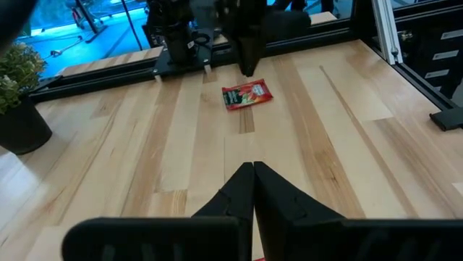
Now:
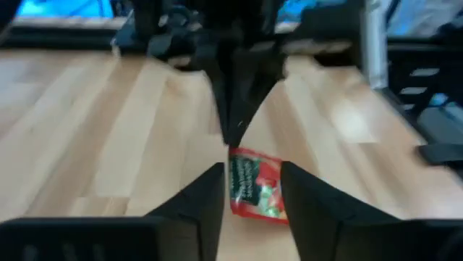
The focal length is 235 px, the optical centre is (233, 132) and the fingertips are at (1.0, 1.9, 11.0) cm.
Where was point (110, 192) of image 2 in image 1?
[173, 187]
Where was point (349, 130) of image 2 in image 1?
[364, 110]
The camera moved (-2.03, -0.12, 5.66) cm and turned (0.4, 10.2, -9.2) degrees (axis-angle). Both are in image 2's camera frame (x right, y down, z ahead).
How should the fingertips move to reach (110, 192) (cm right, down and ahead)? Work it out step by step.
Match in image 1: (173, 187)
Lens distortion: small
Without the rotation = (173, 187) rotated by (-0.4, -10.2, 9.2) degrees = (117, 178)
Parallax in y = 178 - 192 = -14 px
Pixels from centre = 178 - 132 = 46 px
Depth = (focal length * move down - pixels from centre * move ahead) / parallax = (235 * (-0.12) - 46 * 5.66) / (-14) = (-28.2 - 260.36) / (-14) = -288.56 / (-14) = 20.6 cm
Right of the camera = (x - centre x) * depth / focal length = (110 - 233) * 20.6 / 235 = -10.8 cm
Down from the camera = (y - centre y) * depth / focal length = (192 - 132) * 20.6 / 235 = 5.3 cm
Offset = (right, down, depth) - fingertips = (-10.8, 5.3, 20.6) - (1.0, 1.9, 11.0) = (-11.8, 3.4, 9.6) cm
Between the fingers? no
